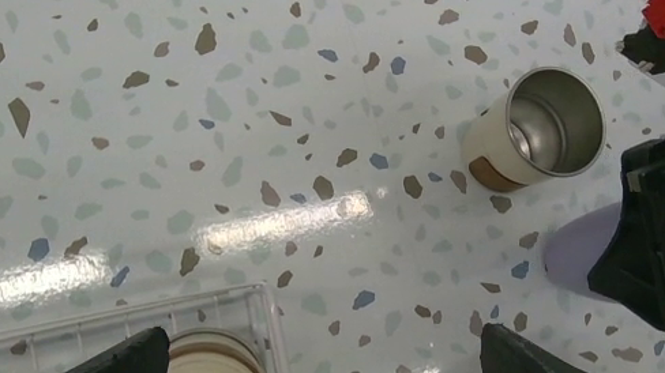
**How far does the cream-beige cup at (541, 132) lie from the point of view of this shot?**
The cream-beige cup at (541, 132) sits about 417 millimeters away.

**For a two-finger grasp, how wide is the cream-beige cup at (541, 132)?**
100 millimeters, roughly.

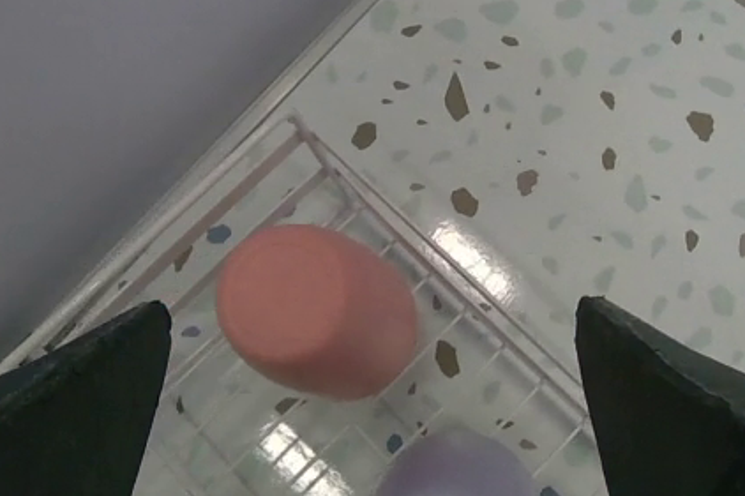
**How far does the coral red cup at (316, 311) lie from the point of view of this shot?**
The coral red cup at (316, 311) sits about 249 millimeters away.

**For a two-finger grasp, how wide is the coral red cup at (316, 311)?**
61 millimeters, roughly.

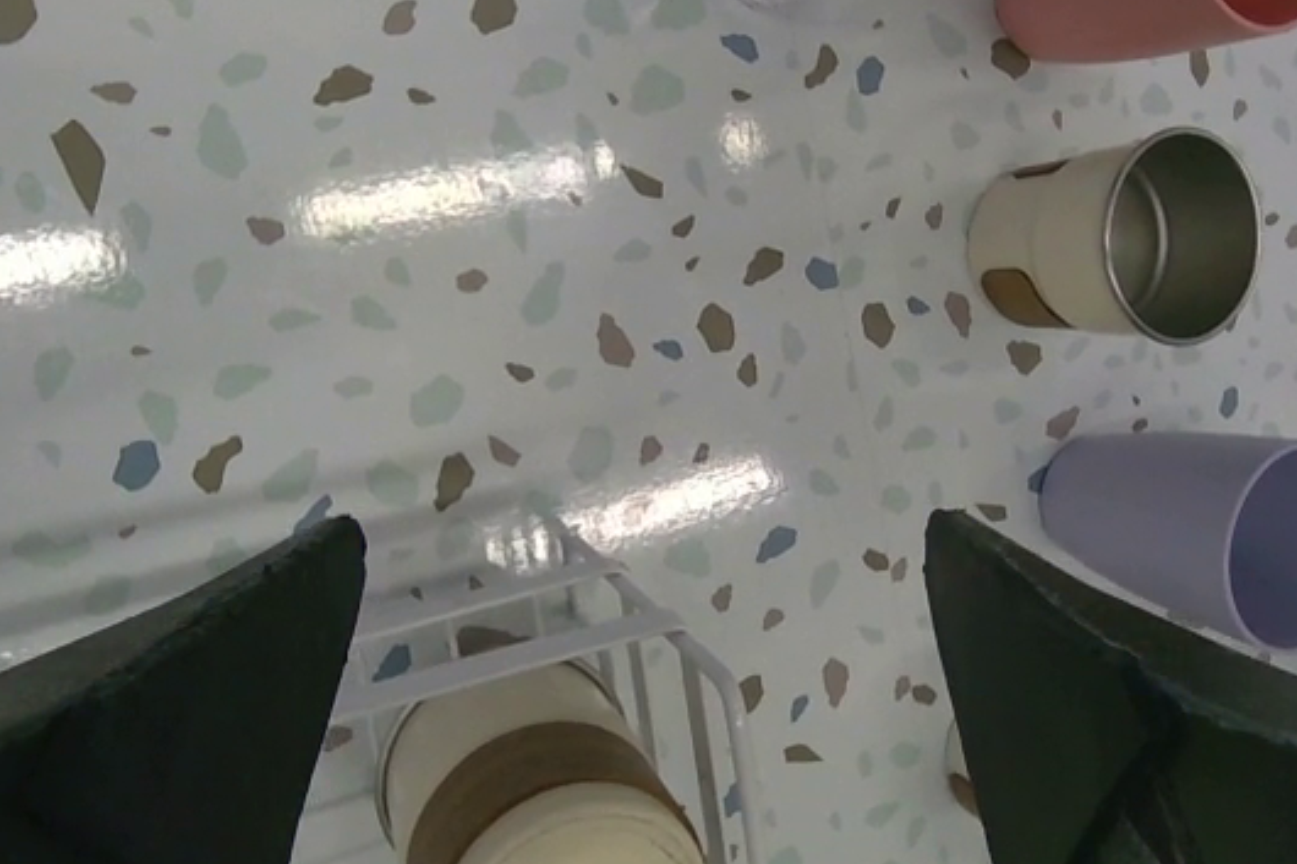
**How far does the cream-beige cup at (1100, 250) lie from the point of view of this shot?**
The cream-beige cup at (1100, 250) sits about 328 millimeters away.

